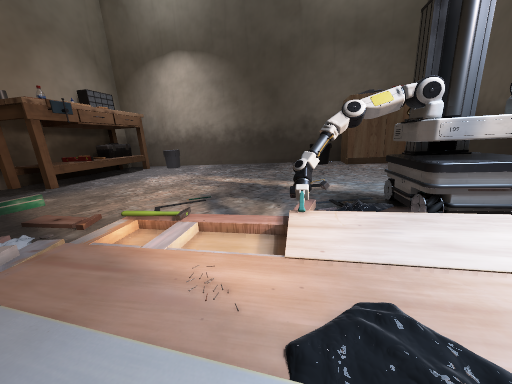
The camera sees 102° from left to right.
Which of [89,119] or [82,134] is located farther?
[82,134]

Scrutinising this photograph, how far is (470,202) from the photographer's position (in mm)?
749

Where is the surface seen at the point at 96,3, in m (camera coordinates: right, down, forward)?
(-2.351, -2.778, 3.063)

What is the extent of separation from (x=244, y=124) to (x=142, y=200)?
6.865 ft

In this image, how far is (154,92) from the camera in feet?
10.75

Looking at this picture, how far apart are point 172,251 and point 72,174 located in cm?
312.8

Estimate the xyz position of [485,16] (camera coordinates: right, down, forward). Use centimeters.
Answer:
(93.2, -71.3, 84.4)

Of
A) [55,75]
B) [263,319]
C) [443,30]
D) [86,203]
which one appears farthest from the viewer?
[55,75]

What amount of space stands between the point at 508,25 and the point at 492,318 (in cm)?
259.5

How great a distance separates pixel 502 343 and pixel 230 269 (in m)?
0.43

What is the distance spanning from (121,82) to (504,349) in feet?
14.50

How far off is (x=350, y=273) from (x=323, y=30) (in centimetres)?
317.8

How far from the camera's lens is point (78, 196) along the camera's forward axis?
1.64 metres

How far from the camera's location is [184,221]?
0.77 meters

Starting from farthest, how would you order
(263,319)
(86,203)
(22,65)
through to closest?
(22,65), (86,203), (263,319)

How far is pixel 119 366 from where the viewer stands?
0.834 ft

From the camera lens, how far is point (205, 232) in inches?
29.91

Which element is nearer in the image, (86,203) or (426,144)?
(426,144)

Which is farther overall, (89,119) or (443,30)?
(89,119)

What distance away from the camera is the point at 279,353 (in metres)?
0.28

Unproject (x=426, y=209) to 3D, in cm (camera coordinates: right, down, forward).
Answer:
(66.0, 6.8, 80.4)

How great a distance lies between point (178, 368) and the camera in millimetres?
248

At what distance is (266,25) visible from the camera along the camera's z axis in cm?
273.5
